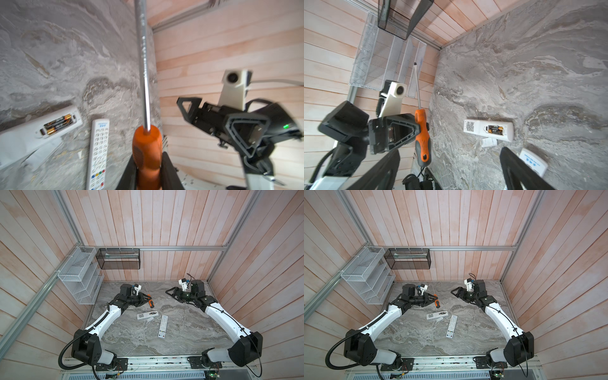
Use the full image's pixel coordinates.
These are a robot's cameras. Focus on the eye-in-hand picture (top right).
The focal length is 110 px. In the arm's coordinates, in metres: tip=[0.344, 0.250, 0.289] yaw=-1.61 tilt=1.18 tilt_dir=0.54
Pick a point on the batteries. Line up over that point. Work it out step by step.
Batteries: pixel (494, 129)
Going straight down, the gripper lands at: (542, 146)
Gap right in the image ≈ -0.100 m
Gap up in the image ≈ 0.043 m
Image right, in the arm's axes = (cos(yaw), sin(yaw)) = (cos(-1.61), sin(-1.61)) = (-0.039, -0.999)
Image up, in the arm's axes = (-sin(yaw), cos(yaw)) = (0.999, -0.039)
Move = gap right × image right + gap up × image up = -0.100 × (-0.039, -0.999) + 0.043 × (0.999, -0.039) = (0.047, 0.098) m
Goal = tip + move = (0.344, 0.250) + (0.047, 0.098) = (0.391, 0.348) m
Length of the move = √(0.047² + 0.098²) = 0.109 m
Lined up to begin with (within 0.02 m)? 0.109 ≥ 0.02, so no
